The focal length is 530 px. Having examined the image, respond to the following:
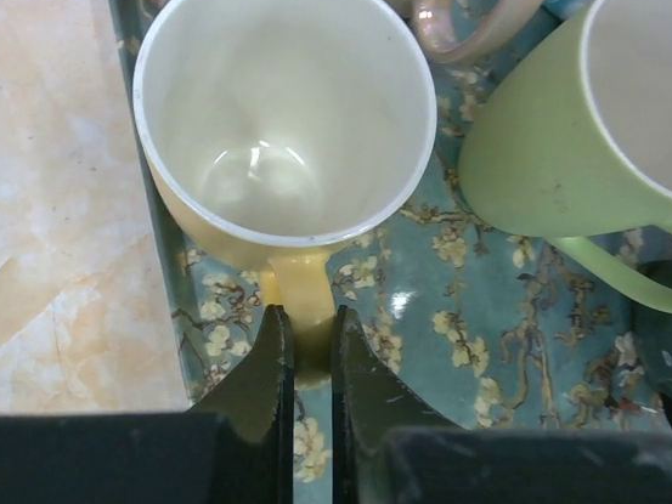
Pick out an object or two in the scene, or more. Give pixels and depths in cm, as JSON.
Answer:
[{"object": "yellow mug", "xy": [284, 108], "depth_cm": 19.0}]

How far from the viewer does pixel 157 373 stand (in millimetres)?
217

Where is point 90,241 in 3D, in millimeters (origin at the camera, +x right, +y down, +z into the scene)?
(-104, -5, 219)

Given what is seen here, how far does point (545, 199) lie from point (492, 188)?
30 mm

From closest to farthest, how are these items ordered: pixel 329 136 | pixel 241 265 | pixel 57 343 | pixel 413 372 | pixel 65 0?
pixel 413 372, pixel 241 265, pixel 329 136, pixel 57 343, pixel 65 0

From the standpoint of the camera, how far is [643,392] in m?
0.270

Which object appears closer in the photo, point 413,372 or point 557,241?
point 413,372

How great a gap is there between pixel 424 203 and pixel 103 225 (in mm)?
146

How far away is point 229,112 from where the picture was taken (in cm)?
18.2

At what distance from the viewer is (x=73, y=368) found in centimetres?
20.9

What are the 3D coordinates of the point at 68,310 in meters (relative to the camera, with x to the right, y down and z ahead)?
(-0.111, 0.024, 0.212)

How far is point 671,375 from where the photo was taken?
0.250 m

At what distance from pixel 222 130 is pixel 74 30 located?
0.105 m

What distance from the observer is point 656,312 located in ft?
0.832

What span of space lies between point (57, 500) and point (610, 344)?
0.287 meters

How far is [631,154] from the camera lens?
23.5 cm

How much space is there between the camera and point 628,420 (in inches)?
10.47

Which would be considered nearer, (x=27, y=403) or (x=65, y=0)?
(x=27, y=403)
